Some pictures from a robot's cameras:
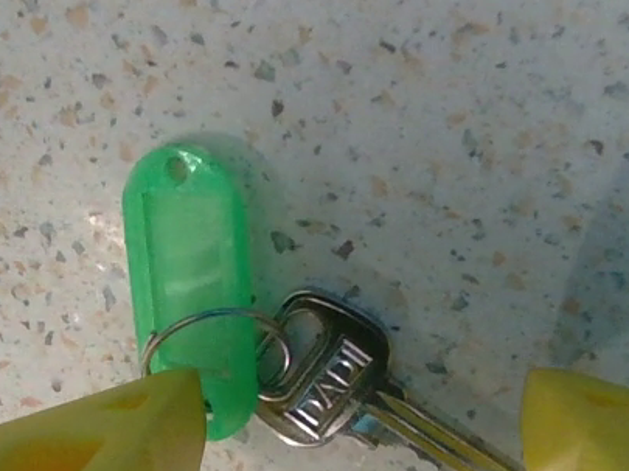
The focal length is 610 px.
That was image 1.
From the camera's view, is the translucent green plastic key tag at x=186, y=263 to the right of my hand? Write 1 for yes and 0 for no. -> 0
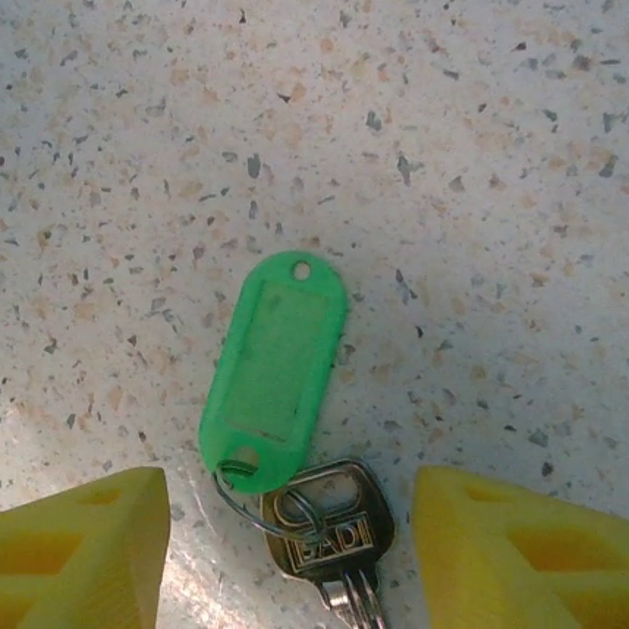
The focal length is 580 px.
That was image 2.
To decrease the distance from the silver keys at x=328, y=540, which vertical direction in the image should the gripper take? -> down
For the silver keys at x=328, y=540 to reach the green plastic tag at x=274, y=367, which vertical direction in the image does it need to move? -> up
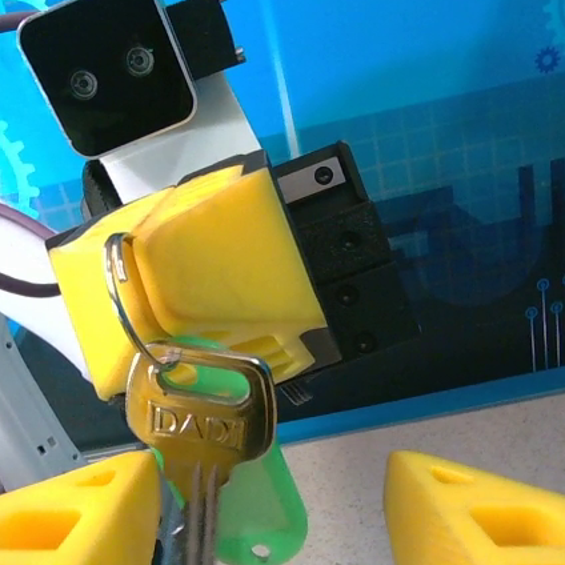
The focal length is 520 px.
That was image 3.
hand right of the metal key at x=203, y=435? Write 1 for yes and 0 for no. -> 1
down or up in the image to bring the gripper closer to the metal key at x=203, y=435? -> up
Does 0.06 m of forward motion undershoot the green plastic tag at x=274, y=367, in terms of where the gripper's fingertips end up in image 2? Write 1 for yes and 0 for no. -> 0
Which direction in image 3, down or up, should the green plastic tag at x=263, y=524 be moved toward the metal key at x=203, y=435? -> up
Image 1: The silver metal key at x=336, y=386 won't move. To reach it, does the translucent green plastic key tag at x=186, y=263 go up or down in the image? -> down
